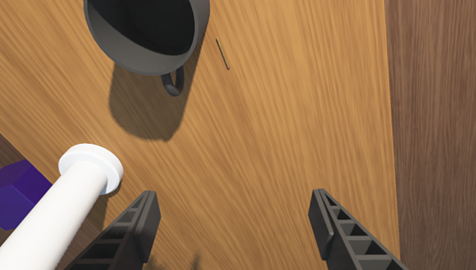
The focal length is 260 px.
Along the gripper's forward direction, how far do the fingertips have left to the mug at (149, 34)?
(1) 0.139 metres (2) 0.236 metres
2
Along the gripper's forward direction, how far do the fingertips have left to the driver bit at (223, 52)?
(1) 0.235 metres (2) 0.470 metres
1
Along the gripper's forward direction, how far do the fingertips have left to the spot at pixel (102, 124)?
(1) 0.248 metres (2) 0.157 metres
1
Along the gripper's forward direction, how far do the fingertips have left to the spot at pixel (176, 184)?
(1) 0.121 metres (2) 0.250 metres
2
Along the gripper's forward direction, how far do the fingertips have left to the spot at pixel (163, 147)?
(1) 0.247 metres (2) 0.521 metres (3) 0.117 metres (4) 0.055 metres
1
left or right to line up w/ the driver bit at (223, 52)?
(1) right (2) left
2
